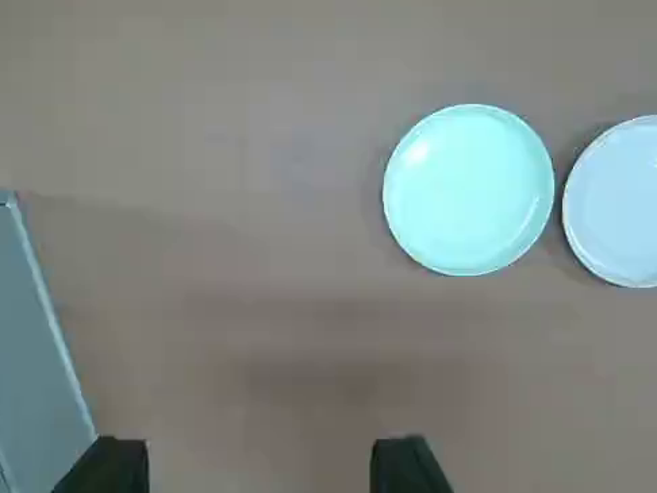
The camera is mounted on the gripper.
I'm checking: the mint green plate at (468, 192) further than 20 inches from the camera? Yes.
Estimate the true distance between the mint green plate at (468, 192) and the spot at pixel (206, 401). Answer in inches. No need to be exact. 15
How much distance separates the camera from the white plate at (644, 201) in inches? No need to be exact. 24
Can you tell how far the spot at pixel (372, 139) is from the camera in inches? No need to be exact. 23
